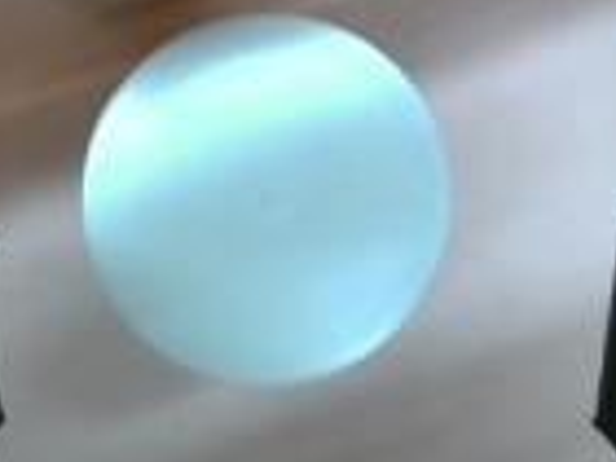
> In this picture, how far from the camera is the spot at [116, 429] (inches)? A rough figure will do.
approximately 6 inches
> In this picture, how far from the camera is the frosted white ball seen at [266, 200] (inches)? A rough figure will do.
approximately 4 inches
> In this picture, how far from the camera is the spot at [490, 314] (inches)? A rough figure will do.
approximately 7 inches
> In this picture, how far from the camera is the spot at [499, 81] (inches)? A rough figure will do.
approximately 6 inches
> In this picture, how far from the camera is the spot at [99, 2] (inches)? A rough figure will do.
approximately 6 inches
